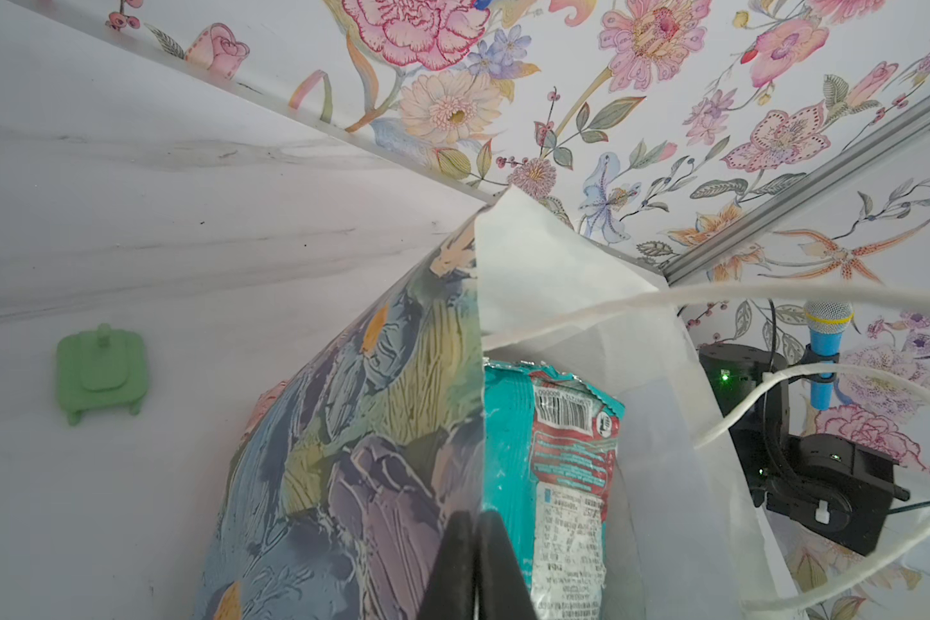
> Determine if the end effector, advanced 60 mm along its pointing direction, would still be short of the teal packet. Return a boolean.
true
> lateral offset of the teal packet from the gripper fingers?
36 mm to the right
